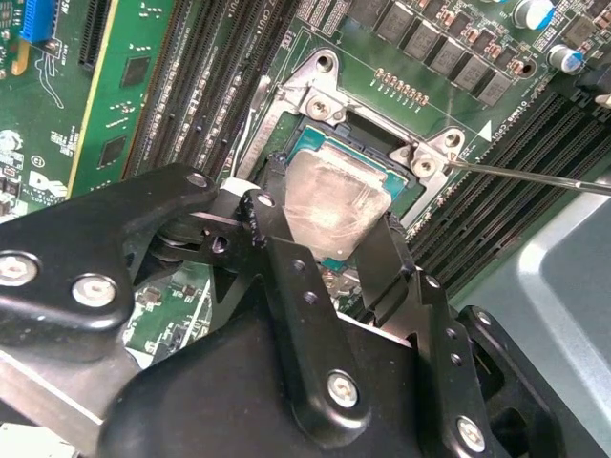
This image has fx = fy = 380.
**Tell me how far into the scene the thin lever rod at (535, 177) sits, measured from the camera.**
10.8 centimeters

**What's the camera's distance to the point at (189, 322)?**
20.4 centimeters

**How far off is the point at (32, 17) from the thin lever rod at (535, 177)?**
15.5 centimeters

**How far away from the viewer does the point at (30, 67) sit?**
13.0 centimeters

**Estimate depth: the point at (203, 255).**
10.3 centimeters

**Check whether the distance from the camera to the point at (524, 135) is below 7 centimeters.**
no

